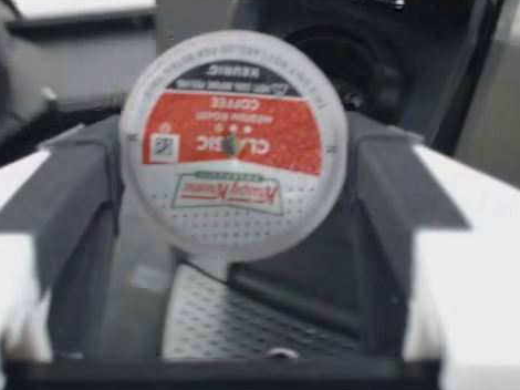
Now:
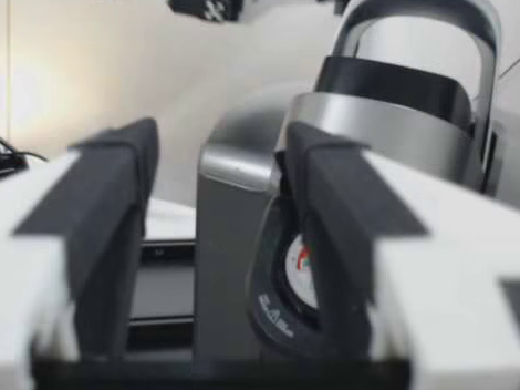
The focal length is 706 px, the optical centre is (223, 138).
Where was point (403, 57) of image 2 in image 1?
out of view
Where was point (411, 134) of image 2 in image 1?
out of view
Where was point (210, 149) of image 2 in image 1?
out of view
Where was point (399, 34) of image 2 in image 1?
out of view
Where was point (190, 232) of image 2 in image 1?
out of view
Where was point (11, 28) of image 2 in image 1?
out of view
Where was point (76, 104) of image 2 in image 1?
out of view
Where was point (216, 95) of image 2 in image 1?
out of view
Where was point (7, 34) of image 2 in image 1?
out of view
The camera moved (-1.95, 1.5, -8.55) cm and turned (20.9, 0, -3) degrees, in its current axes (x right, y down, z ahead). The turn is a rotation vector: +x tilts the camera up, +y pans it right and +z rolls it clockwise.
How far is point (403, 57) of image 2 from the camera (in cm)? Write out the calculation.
In image 1: out of view, so can't triangulate
Depth by eye ≈ 88.1 cm
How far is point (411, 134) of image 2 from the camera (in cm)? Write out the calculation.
In image 1: out of view, so can't triangulate
Depth by eye ≈ 33.0 cm
